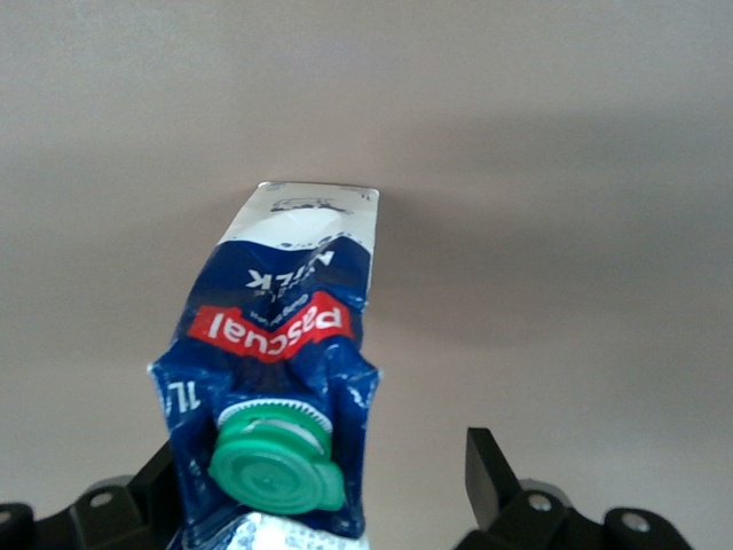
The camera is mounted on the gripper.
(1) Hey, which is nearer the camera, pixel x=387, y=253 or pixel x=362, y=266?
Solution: pixel x=362, y=266
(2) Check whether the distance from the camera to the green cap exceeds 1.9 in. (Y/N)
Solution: Y.
